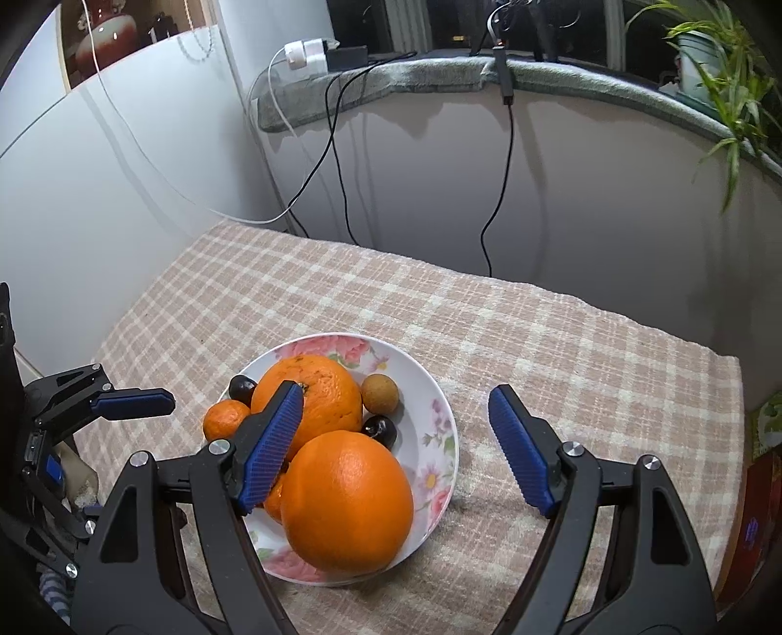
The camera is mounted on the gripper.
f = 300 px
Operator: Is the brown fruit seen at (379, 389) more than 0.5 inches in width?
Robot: yes
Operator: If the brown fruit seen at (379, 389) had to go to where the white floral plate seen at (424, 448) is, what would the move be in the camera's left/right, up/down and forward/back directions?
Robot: 1.1 inches right, 1.4 inches down, 0.6 inches back
